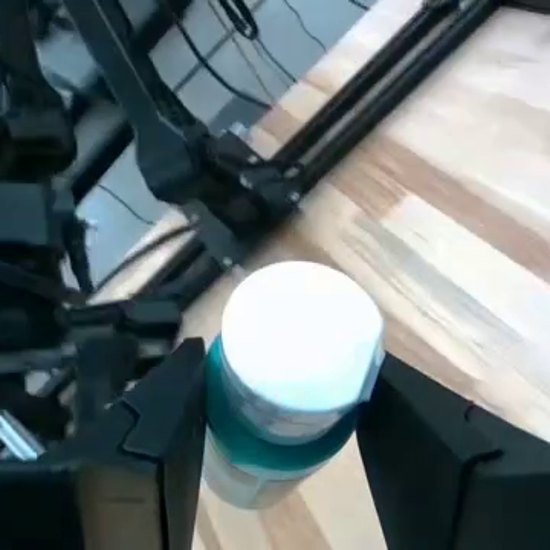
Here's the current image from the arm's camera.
| the white cap aperture needed | 27 mm |
| distance camera to the white cap | 85 mm |
